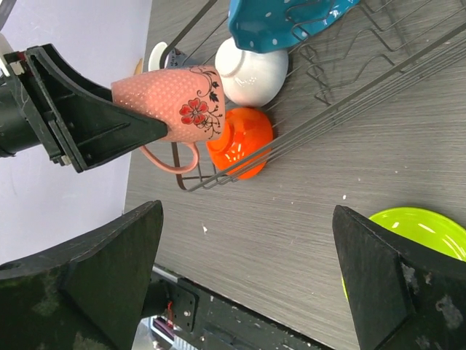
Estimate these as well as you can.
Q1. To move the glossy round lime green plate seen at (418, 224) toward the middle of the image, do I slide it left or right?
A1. left

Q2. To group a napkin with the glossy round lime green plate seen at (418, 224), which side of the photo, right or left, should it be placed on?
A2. right

